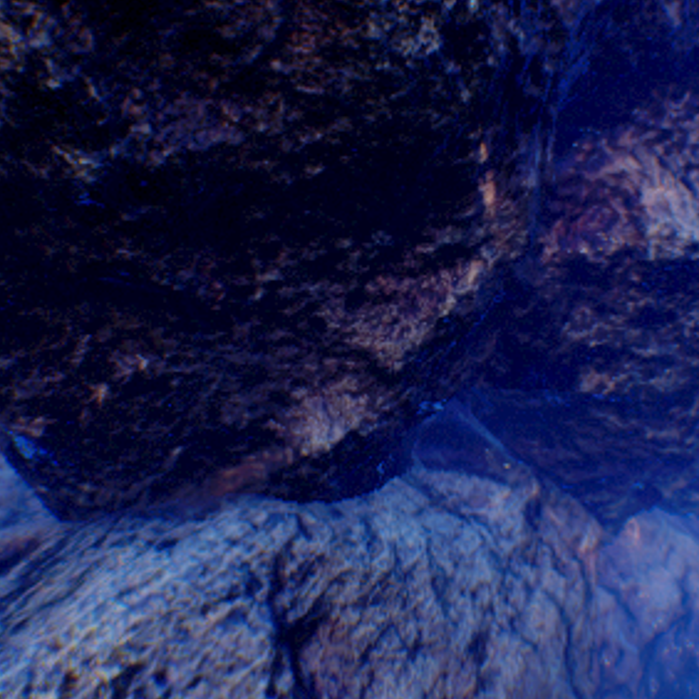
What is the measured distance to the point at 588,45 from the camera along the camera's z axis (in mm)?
3181

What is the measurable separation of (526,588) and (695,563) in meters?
4.17

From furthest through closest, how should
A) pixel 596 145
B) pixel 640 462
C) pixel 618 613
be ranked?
pixel 618 613 > pixel 640 462 > pixel 596 145

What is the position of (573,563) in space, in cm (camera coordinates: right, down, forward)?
(142, 132, 500)

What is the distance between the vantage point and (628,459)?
5.20m

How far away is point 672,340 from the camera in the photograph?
419cm

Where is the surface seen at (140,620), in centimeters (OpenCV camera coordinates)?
(-68, 88, 277)

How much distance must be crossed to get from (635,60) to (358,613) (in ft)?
9.18

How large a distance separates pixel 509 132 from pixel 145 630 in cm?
213

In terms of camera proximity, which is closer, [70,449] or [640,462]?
[70,449]

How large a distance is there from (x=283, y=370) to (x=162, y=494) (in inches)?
31.2

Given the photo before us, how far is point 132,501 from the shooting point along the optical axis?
138 inches

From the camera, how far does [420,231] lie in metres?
3.06

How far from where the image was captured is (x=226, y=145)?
2.41m

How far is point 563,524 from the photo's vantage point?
521cm

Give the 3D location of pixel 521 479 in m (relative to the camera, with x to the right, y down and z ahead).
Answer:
(1.15, 0.83, 5.23)

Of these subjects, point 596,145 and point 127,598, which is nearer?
point 127,598

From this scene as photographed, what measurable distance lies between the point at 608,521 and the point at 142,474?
12.5 feet

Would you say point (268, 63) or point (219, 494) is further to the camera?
point (219, 494)

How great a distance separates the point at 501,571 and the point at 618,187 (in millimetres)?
2204

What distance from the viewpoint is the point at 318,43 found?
7.38 feet

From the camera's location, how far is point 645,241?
12.5 ft

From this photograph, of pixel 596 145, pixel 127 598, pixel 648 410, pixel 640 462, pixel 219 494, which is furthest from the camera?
pixel 640 462
